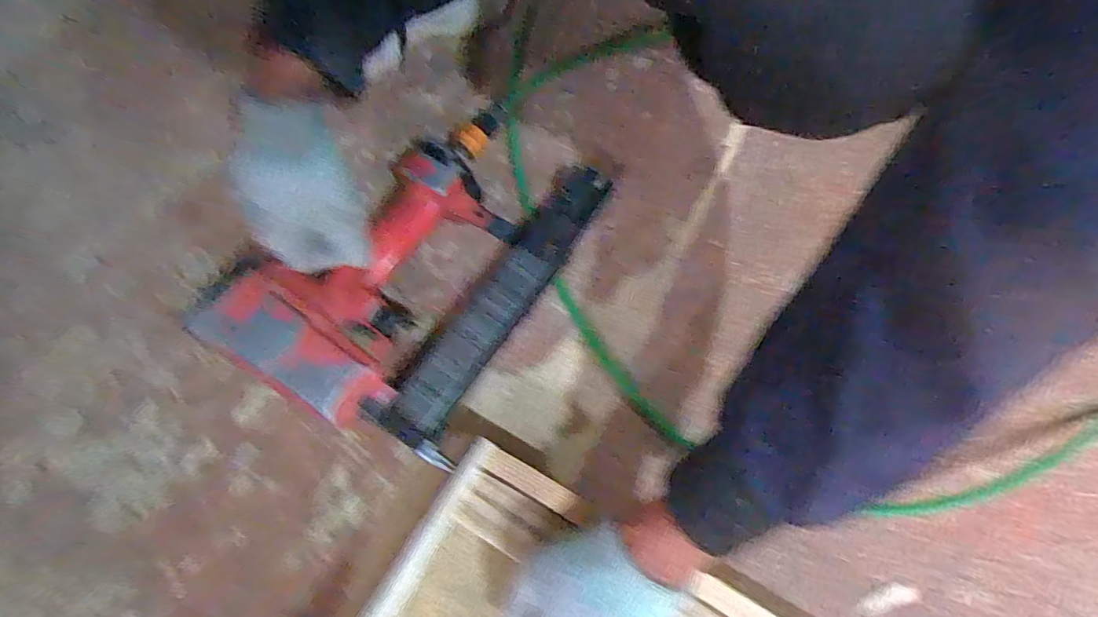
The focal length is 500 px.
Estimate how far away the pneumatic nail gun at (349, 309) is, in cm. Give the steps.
Edge pixels: (504, 105), (316, 415)
Actual size ~ 31.8 cm
Size in the image = sqrt((504 - 316)**2 + (415 - 105)**2) = 363 px
Distance from the camera = focal length * actual size / size in the image = 500 * 31.8 / 363 = 43.8 cm
